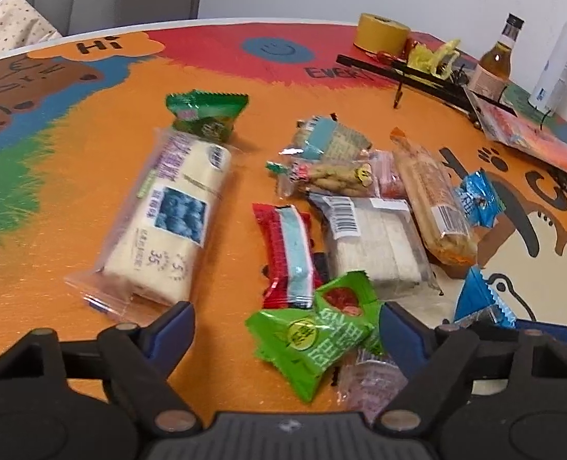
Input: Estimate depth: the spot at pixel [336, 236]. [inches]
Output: Around 8.0 inches.
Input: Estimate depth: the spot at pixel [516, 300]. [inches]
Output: Around 9.0 inches.
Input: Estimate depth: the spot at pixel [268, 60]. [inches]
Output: Around 16.3 inches.
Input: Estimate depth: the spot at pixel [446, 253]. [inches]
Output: Around 8.5 inches.
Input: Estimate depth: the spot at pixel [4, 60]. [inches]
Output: Around 12.9 inches.
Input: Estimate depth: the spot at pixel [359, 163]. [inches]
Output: Around 9.9 inches.
